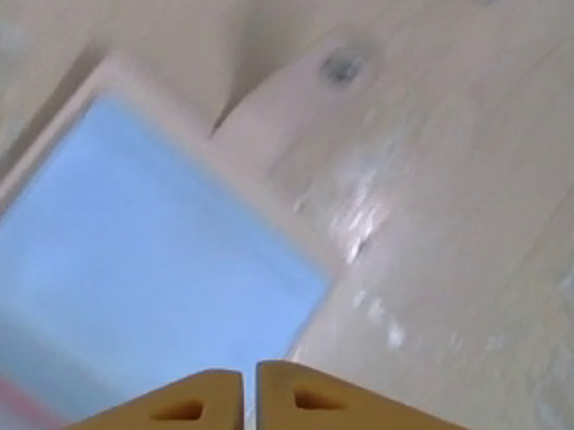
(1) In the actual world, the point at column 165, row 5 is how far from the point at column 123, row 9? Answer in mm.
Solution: The distance is about 13 millimetres.
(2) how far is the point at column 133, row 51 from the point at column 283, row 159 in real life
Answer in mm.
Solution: roughly 59 millimetres
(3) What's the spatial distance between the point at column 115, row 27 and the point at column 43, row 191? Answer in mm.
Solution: Close to 52 millimetres.
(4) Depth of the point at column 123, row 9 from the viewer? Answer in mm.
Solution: Depth: 223 millimetres.
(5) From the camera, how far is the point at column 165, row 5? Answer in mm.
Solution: I'd estimate 229 millimetres.
